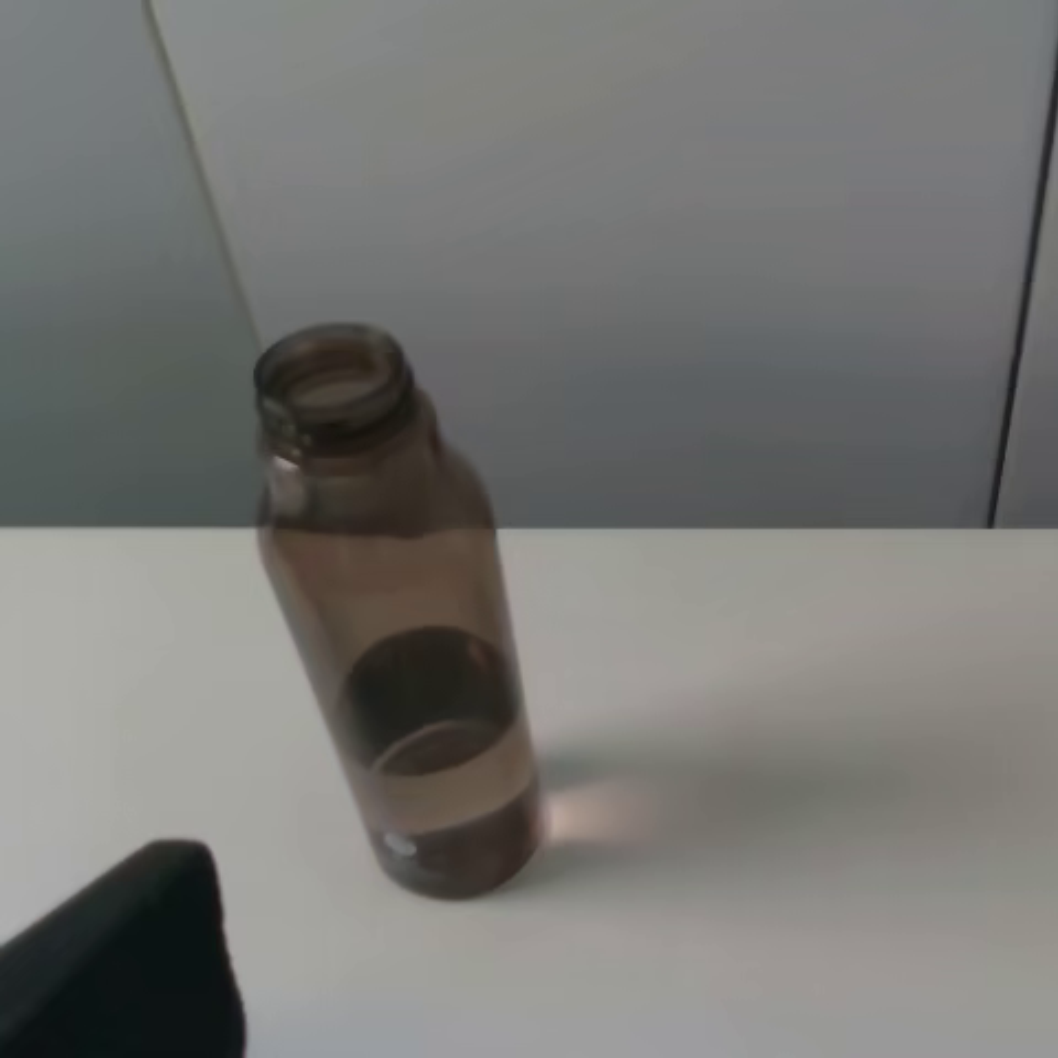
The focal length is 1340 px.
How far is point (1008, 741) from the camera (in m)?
0.538
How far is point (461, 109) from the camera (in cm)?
61.9
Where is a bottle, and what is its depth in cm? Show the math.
Position in the image: (380, 552)
Edge pixels: (298, 647), (500, 570)
Span in the image = sqrt((500 - 298)^2 + (647 - 570)^2) = 216 px
True span: about 6.2 cm
Distance from the camera = focal length * true span / span in the image = 1340 * 6.2 / 216 = 38.5 cm
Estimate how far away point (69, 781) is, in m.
0.520
